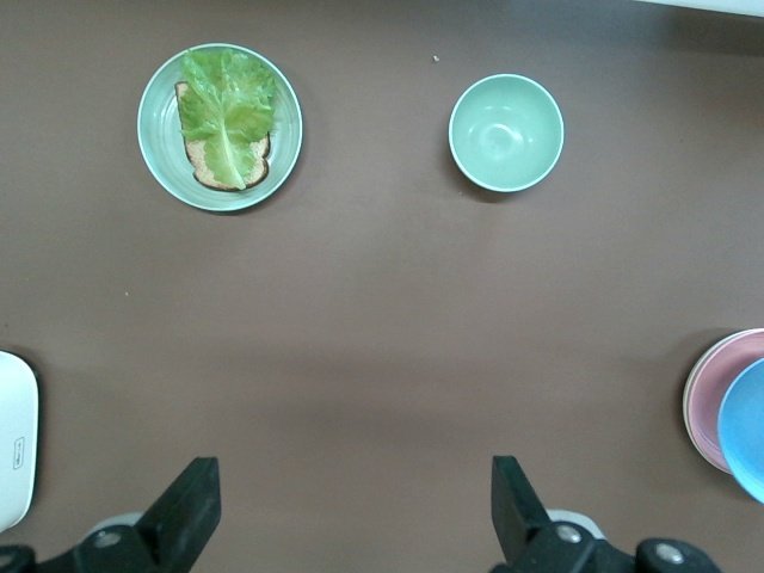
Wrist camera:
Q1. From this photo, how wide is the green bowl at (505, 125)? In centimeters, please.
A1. 13.3 cm

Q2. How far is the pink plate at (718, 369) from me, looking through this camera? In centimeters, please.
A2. 58.4 cm

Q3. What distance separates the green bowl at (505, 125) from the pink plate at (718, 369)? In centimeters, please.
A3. 41.0 cm

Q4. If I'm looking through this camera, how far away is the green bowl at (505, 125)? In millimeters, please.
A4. 564 mm

